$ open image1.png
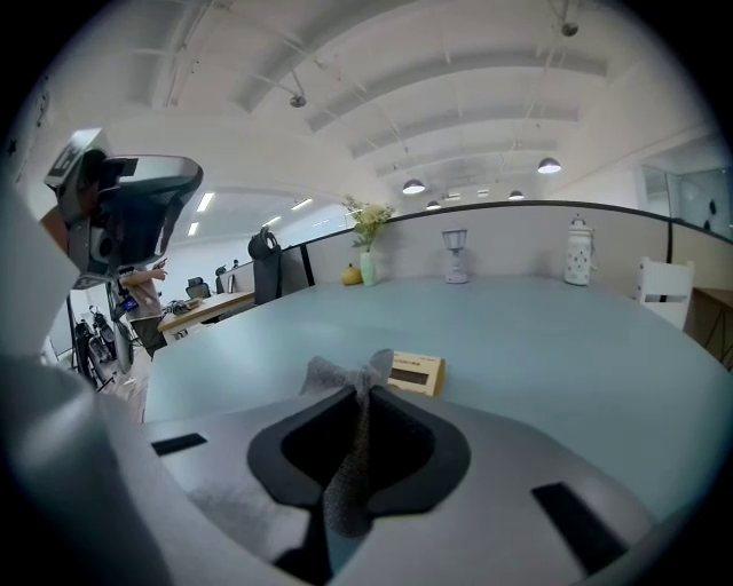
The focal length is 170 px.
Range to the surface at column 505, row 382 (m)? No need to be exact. 0.14 m
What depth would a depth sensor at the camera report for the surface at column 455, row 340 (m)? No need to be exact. 0.23 m
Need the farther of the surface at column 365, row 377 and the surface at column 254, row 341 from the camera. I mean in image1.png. the surface at column 254, row 341
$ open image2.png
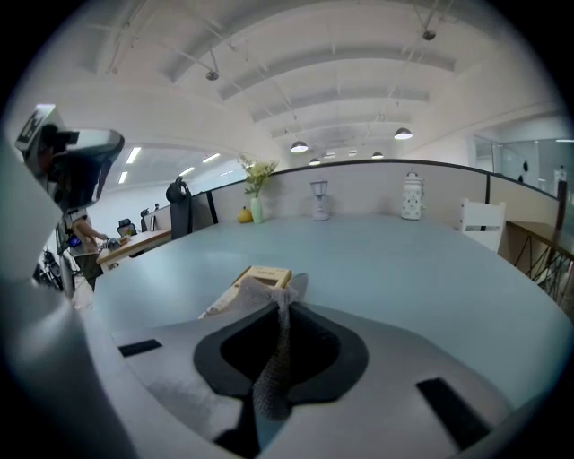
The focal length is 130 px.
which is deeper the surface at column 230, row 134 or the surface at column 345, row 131 the surface at column 345, row 131
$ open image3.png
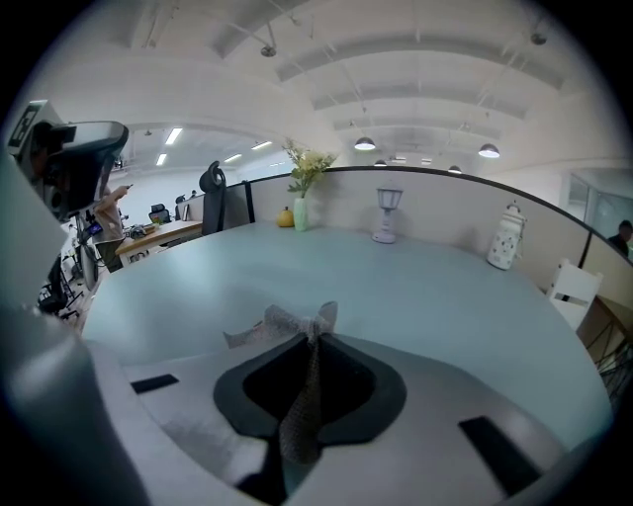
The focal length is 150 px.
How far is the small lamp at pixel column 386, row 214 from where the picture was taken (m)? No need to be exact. 0.42 m
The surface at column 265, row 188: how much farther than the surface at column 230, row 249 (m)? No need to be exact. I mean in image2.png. 0.35 m
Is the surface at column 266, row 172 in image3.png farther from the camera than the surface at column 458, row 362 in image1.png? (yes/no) yes
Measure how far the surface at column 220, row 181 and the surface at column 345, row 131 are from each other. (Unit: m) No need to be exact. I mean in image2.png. 5.50 m
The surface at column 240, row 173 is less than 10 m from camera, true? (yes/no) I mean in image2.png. yes
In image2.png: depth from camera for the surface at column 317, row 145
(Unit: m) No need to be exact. 5.21 m
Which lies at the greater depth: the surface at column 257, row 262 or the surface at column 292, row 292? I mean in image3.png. the surface at column 257, row 262
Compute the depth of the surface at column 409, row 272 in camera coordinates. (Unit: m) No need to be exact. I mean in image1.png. 0.68 m
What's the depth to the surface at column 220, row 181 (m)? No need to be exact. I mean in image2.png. 5.22 m
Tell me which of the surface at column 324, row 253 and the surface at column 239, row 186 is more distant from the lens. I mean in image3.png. the surface at column 239, row 186
